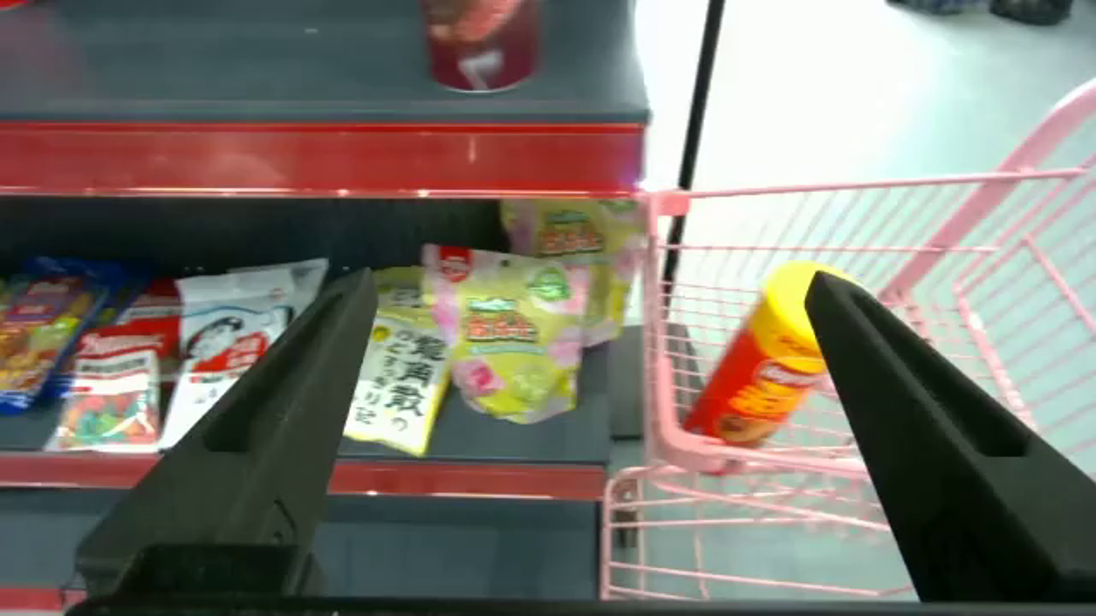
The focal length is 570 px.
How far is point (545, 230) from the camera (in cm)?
67.1
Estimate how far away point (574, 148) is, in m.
0.316
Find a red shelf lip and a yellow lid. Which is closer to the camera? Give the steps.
Red shelf lip: pixel (276, 159), depth ≈ 32.2 cm
Yellow lid: pixel (790, 281), depth ≈ 37.5 cm
Compare the depths: 32.2 < 37.5
Closer: red shelf lip
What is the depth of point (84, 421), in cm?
66.3
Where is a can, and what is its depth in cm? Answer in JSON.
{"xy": [771, 368], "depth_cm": 38.9}
